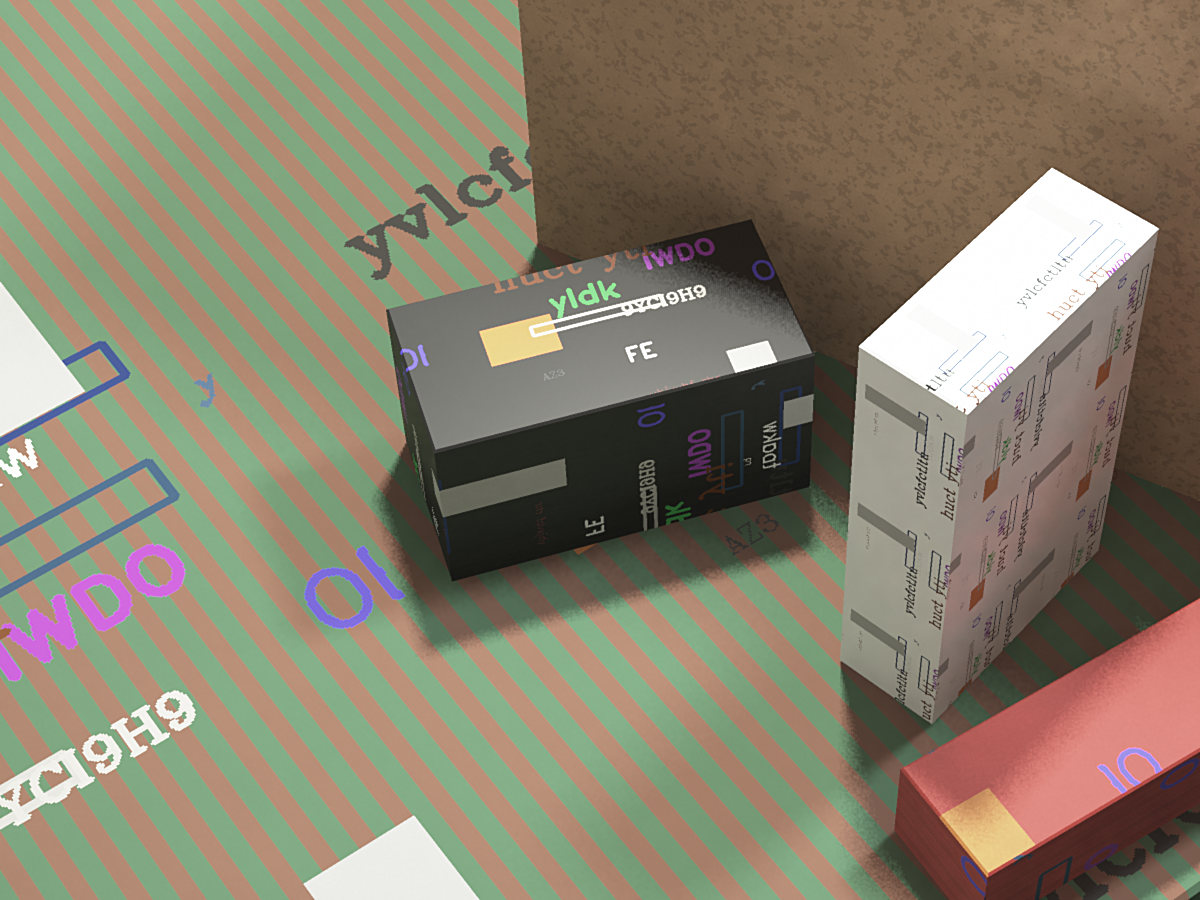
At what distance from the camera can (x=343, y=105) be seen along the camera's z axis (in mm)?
1027

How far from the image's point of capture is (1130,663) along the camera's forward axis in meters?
0.809

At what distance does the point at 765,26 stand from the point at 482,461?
16.4 centimetres

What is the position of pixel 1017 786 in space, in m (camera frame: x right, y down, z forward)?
(0.124, 0.100, 0.784)

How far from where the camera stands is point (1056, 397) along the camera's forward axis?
0.767 m

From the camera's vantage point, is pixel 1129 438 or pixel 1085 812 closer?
pixel 1085 812

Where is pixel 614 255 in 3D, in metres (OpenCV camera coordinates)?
(0.005, -0.065, 0.876)

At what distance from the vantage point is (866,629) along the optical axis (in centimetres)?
83.2

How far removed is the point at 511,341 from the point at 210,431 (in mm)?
134

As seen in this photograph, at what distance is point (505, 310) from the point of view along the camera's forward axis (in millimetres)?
863

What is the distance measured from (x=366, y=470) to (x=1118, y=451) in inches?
10.14

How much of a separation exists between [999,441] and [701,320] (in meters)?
0.140

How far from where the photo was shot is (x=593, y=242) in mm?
960

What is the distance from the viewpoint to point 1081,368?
30.33 inches

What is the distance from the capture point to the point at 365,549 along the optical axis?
0.893 metres

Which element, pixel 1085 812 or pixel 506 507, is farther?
pixel 506 507

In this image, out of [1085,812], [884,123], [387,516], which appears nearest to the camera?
[1085,812]

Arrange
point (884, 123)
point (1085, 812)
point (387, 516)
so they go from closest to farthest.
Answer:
point (1085, 812), point (884, 123), point (387, 516)

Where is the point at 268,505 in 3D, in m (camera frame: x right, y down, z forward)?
(-0.114, 0.019, 0.906)

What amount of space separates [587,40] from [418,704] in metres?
0.227

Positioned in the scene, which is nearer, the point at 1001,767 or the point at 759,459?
the point at 1001,767

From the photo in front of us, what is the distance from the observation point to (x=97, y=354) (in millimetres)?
952

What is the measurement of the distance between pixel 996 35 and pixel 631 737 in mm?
248
